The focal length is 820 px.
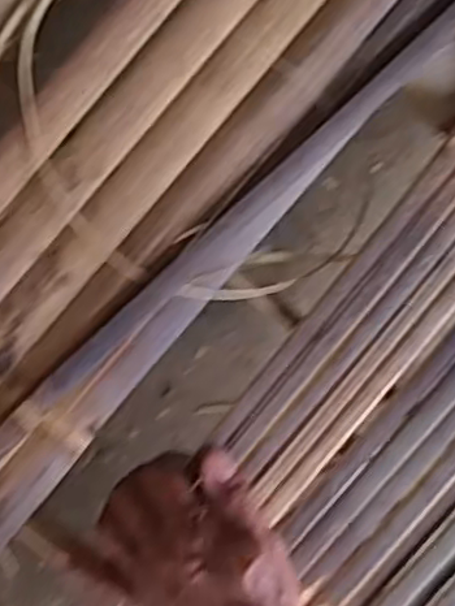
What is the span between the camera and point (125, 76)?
0.45 m

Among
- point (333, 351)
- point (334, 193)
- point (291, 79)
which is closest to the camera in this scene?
point (291, 79)

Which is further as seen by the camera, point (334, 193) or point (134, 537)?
point (334, 193)

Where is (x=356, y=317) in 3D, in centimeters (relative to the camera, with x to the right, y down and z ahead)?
(7.7, 0.9, 49.4)

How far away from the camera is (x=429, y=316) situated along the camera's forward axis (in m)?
0.49

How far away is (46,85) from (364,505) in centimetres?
31.9

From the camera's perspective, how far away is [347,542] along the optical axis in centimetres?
53.1

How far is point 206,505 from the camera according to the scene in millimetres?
505

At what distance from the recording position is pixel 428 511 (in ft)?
1.73

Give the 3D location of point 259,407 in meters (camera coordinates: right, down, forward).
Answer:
(0.019, 0.064, 0.509)

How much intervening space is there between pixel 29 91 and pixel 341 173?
0.42 meters

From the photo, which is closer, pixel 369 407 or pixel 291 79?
pixel 291 79

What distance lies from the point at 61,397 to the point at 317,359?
0.15 metres

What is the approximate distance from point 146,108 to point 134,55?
0.03 metres

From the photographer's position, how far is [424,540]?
1.741 feet

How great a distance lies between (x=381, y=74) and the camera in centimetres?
45.2

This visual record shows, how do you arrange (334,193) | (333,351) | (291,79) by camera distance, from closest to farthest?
1. (291,79)
2. (333,351)
3. (334,193)

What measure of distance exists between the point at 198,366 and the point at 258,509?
1.168 feet

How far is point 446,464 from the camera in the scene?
51.7 cm

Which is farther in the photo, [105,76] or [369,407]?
[369,407]

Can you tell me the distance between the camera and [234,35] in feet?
1.47

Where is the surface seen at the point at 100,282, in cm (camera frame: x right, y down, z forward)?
(-7.1, -1.1, 45.8)

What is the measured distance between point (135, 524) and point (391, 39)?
12.86 inches
